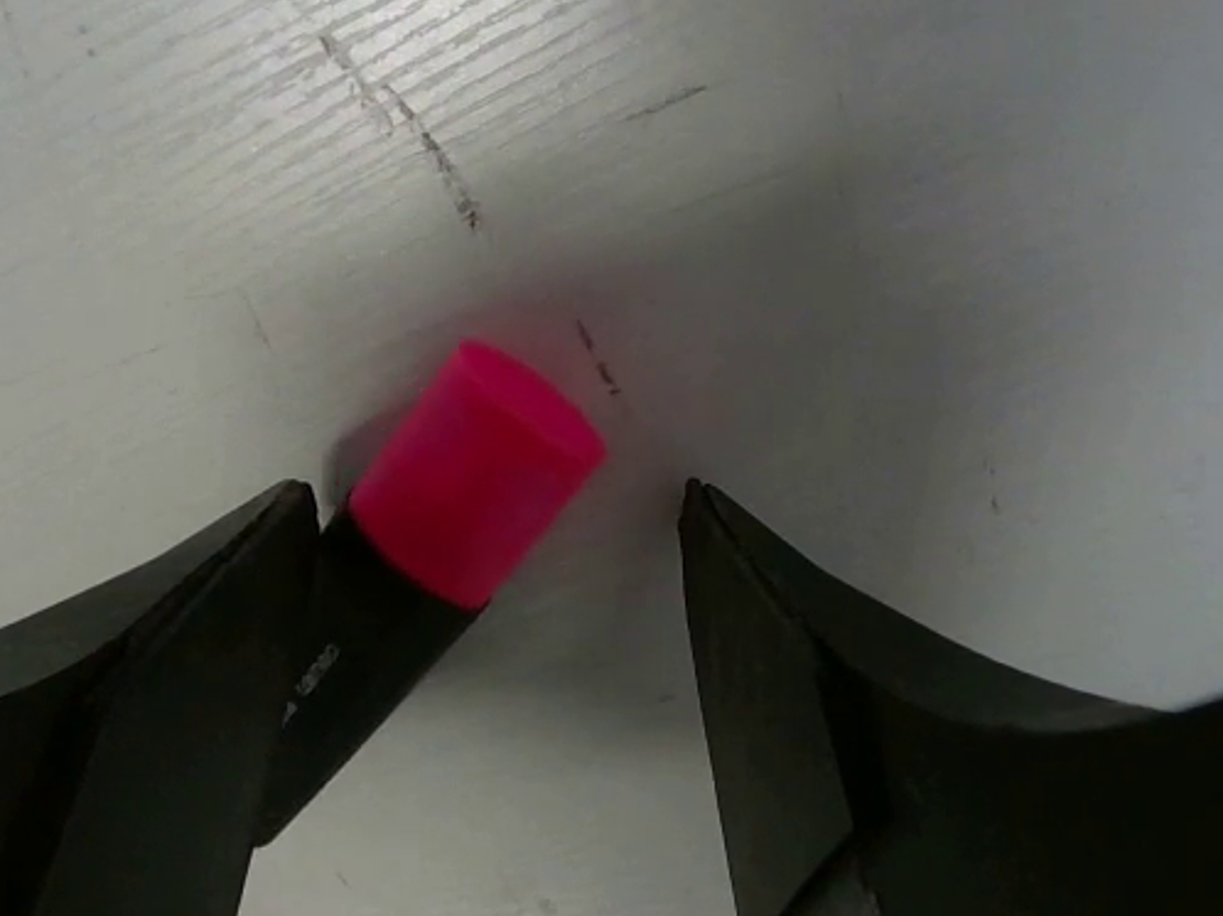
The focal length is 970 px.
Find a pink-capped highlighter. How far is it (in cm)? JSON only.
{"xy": [492, 450], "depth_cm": 13.3}
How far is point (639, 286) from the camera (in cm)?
13.8
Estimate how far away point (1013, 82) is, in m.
0.122
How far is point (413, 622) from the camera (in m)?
0.148
